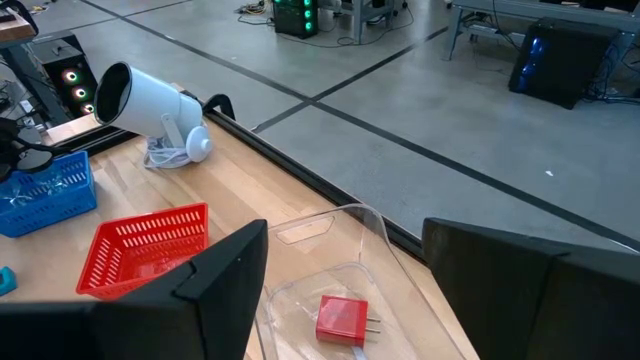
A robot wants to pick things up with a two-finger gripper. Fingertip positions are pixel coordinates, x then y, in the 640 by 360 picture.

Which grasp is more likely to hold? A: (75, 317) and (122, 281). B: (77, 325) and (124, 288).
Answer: A

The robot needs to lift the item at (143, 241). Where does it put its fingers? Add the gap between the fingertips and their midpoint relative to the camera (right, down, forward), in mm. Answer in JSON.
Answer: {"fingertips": [[195, 250], [224, 248]], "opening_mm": 41, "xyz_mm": [-153, 100, 455]}

